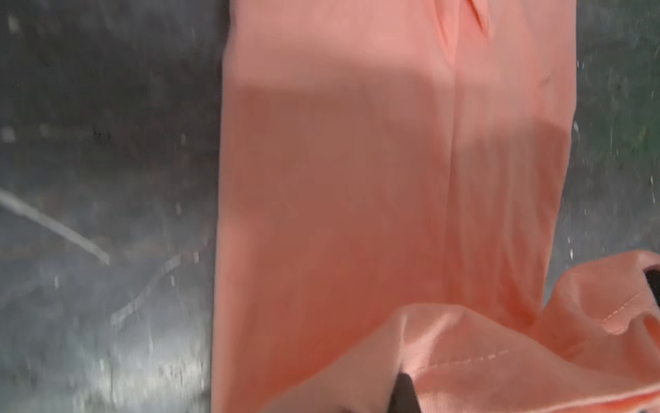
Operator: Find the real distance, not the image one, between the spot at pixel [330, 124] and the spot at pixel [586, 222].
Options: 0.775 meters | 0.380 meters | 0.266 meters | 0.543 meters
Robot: 0.266 meters
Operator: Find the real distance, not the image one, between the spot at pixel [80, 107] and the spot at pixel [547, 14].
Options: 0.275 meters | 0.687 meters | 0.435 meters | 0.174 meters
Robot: 0.275 meters
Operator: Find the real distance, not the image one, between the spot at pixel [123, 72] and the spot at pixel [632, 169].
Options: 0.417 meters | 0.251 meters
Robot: 0.417 meters
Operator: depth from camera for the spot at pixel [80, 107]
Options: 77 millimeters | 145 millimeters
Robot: 145 millimeters
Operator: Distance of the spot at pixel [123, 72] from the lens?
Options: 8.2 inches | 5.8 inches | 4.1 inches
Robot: 5.8 inches
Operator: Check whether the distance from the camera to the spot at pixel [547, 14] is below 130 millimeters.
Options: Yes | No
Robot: No
